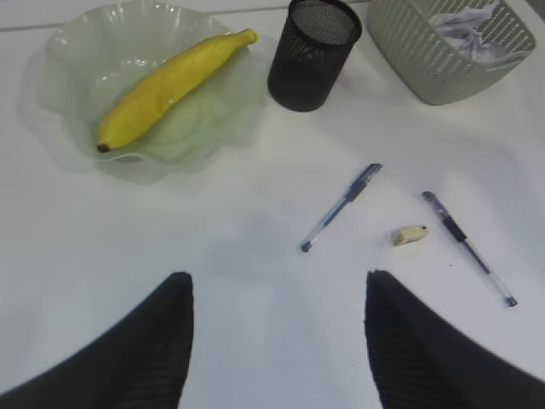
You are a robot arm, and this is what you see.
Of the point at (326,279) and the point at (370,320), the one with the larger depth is the point at (326,279).
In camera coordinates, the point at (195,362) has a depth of 35 centimeters.
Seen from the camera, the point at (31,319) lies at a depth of 34 centimeters.
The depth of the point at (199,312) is 37 centimeters.
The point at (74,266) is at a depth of 37 centimeters.
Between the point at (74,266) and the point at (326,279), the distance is 23 centimeters.
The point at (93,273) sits 37 centimeters from the camera.
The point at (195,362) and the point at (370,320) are 28 centimeters apart.
